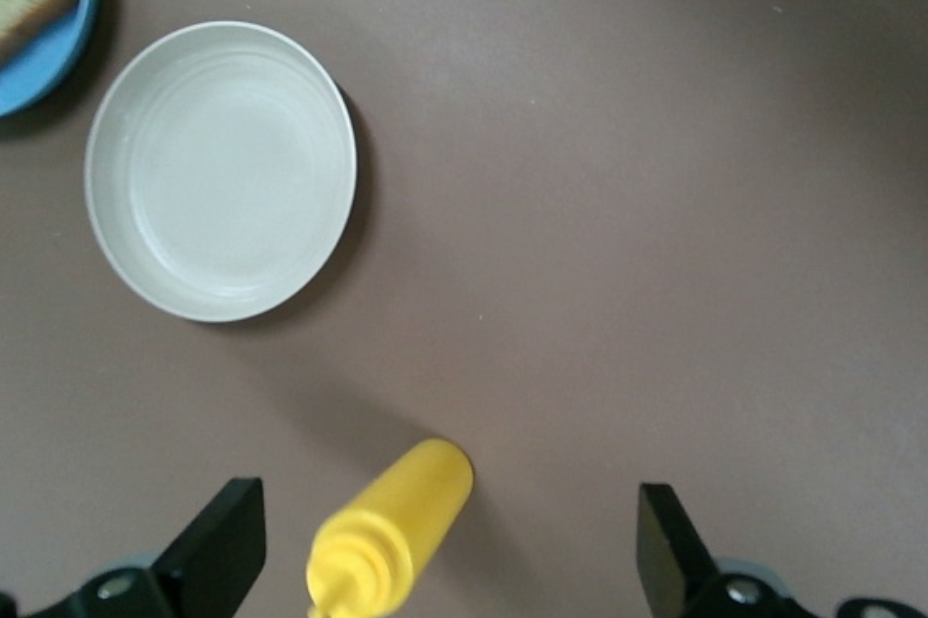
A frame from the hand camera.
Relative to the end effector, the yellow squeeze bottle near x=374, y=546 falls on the left.
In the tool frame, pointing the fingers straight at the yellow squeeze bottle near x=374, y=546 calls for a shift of 0.041m to the left and 0.072m down.
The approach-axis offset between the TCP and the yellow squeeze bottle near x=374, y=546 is 0.099m.
